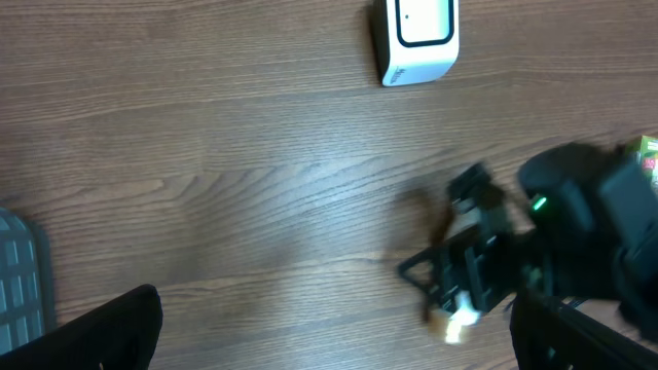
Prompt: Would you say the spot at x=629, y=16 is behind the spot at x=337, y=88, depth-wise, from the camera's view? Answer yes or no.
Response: yes

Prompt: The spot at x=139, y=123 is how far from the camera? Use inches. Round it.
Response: 15

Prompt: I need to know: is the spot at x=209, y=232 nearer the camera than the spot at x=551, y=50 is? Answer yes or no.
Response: yes

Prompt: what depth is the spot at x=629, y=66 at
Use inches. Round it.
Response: 20

